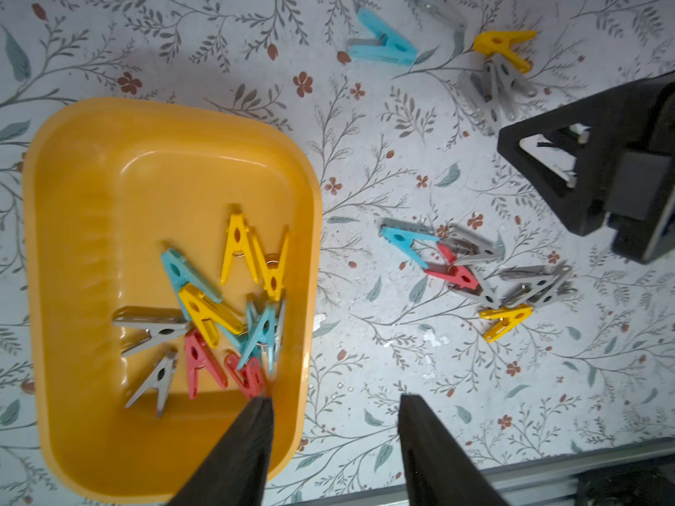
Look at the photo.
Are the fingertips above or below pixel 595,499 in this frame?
above
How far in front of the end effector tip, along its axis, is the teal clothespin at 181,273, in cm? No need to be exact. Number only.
13
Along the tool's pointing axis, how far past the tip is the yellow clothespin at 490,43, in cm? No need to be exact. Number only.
24
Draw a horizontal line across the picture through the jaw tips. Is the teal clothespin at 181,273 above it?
yes
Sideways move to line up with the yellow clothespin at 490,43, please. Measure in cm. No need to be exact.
right 13
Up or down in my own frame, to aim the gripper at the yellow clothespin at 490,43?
up
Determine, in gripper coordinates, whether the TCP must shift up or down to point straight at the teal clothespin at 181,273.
down
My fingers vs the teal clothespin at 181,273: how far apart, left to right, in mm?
left 125
